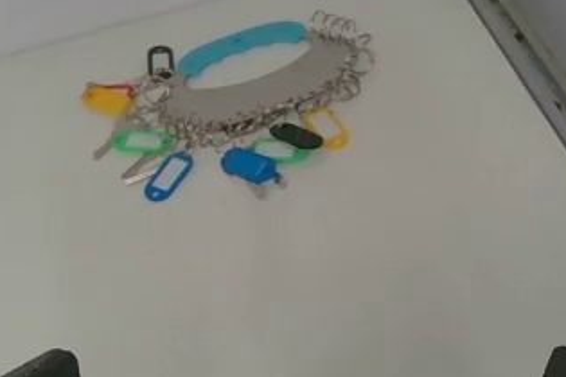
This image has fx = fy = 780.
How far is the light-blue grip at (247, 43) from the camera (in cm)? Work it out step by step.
Actual span ≈ 11.6 cm
Edge pixels: (177, 67), (303, 25)
Span in the image = √((303 − 177)² + (67 − 25)²) = 133 px
Distance = focal length × actual span ÷ span in the image = 780 × 11.6 ÷ 133 = 68.0 cm
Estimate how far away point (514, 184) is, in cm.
53.6
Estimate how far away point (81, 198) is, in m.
0.59
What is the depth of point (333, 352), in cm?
47.5
